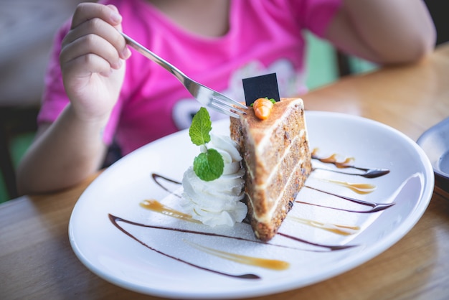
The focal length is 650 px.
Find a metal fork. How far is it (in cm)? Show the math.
Position in the image: (192, 85)
Edges: (120, 32), (238, 115)
Size in the image = √((238 − 120)² + (115 − 32)²) = 144 px
Physical size ≈ 10.7 cm
Distance from the camera = focal length × physical size ÷ size in the image = 650 × 10.7 ÷ 144 = 48.3 cm
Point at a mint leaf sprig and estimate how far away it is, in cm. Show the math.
Position in the image: (211, 156)
Edges: (199, 108), (211, 180)
Size in the image = √((211 − 199)² + (180 − 108)²) = 73 px
Physical size ≈ 5.1 cm
Distance from the camera = focal length × physical size ÷ size in the image = 650 × 5.1 ÷ 73 = 45.4 cm
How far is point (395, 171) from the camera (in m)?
0.464
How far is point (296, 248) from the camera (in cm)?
41.8
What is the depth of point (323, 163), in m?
0.514
